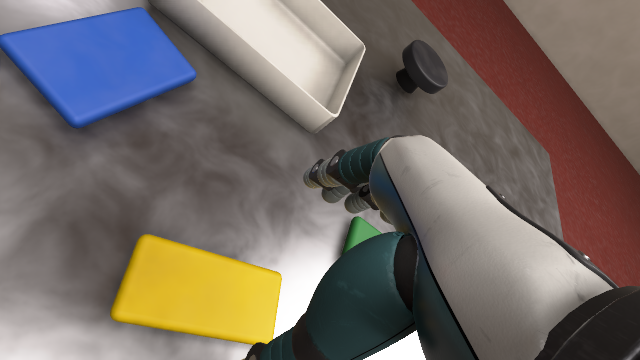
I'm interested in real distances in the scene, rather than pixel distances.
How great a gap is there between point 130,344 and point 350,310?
20.1 centimetres

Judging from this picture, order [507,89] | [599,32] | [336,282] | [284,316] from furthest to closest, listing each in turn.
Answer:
[599,32], [507,89], [284,316], [336,282]

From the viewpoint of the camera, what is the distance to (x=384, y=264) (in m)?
0.096

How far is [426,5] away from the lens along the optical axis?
310.9cm

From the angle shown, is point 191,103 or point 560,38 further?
point 560,38

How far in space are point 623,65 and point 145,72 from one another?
23.124 feet

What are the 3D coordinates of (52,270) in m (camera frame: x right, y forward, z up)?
(-0.169, 0.222, -0.057)

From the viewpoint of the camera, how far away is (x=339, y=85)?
45.4 centimetres

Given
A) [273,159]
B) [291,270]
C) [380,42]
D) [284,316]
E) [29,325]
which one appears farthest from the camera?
[380,42]

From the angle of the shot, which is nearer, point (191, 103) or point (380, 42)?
point (191, 103)

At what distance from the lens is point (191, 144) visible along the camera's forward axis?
313 millimetres

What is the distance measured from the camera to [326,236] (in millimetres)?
367

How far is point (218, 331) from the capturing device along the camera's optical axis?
0.835 ft

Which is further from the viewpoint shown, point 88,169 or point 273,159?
point 273,159

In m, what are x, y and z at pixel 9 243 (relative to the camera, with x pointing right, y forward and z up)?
(-0.189, 0.214, -0.039)

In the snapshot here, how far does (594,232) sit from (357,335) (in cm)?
447.4

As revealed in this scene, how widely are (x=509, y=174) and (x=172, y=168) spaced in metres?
0.672

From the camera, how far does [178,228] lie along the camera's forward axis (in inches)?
10.96

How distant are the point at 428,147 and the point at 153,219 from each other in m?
0.224

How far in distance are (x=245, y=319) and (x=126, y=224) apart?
11.3cm

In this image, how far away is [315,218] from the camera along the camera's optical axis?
1.206 feet

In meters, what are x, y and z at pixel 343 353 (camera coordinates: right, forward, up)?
(0.007, 0.107, -0.053)

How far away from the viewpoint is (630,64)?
17.193 feet
